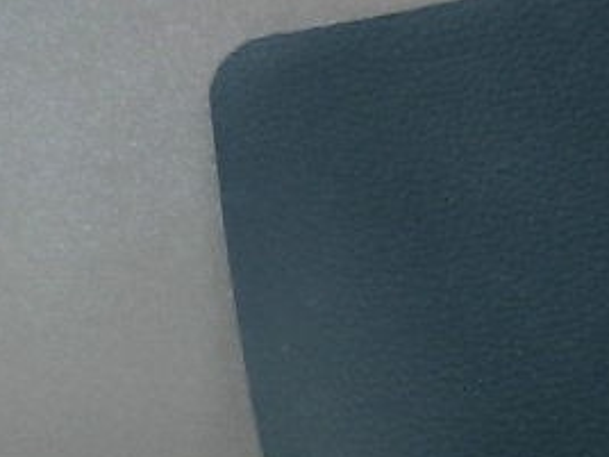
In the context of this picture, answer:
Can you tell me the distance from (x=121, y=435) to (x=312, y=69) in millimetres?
77

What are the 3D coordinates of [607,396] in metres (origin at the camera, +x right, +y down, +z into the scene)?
(0.050, 0.028, 0.172)

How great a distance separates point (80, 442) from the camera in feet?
0.65

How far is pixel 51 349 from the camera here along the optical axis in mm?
200

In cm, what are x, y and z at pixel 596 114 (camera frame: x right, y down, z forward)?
(4.9, -1.9, 17.5)

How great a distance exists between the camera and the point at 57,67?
0.661ft

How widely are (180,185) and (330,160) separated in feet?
0.10

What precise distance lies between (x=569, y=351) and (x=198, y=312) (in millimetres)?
67

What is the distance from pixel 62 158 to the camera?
0.20 meters

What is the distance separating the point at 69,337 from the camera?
199mm

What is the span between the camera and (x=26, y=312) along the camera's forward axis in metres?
0.20

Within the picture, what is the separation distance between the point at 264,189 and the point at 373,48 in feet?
0.10

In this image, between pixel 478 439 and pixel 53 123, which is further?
pixel 53 123

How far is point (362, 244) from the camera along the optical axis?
183 mm

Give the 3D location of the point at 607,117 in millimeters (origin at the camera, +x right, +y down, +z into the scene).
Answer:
(51, -19, 174)

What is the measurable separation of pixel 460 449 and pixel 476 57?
0.07m

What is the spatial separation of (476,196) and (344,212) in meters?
0.02

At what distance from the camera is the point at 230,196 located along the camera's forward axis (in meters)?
0.19

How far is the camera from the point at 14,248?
0.664 ft
